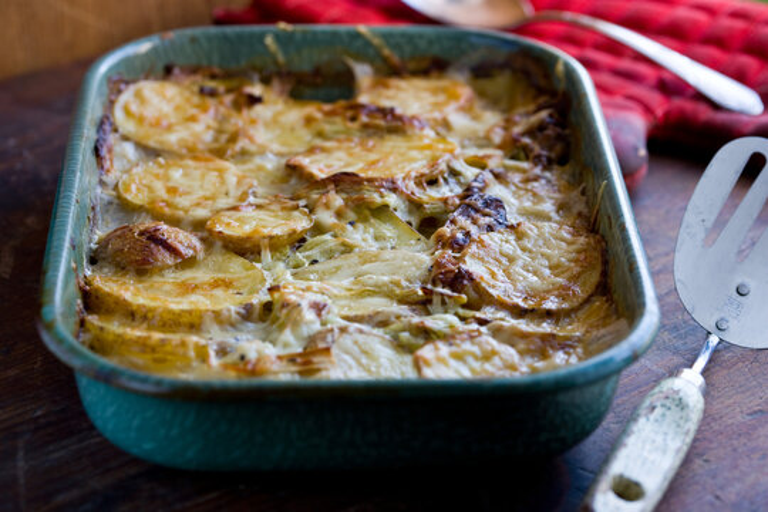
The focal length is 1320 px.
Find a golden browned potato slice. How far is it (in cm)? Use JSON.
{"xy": [181, 292], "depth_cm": 51.8}
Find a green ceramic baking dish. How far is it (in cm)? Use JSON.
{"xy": [339, 406], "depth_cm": 43.3}
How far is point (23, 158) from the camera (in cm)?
67.8
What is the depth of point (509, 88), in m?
0.700
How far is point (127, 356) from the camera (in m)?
0.478
